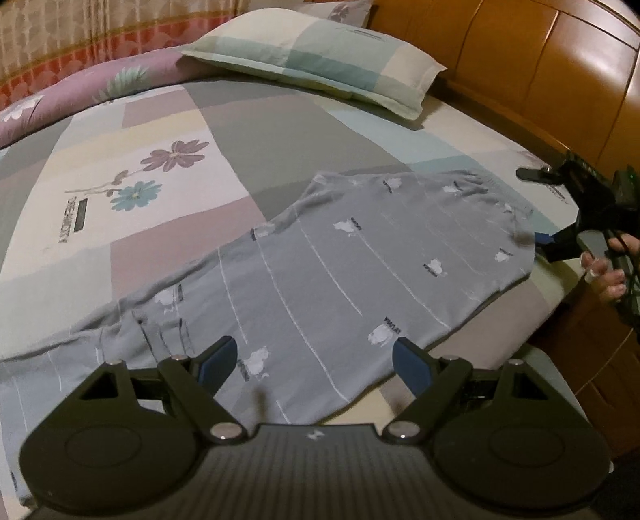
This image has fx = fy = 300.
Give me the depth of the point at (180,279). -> 9.4 in
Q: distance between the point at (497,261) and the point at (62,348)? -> 17.2 in
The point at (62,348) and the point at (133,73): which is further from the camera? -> the point at (133,73)
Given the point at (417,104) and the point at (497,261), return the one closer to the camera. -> the point at (497,261)
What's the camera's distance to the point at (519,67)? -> 22.5 in
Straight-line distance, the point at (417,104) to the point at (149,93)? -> 27.8 in
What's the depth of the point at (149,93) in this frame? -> 25.9 in
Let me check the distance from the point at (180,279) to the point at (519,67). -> 37.0 in
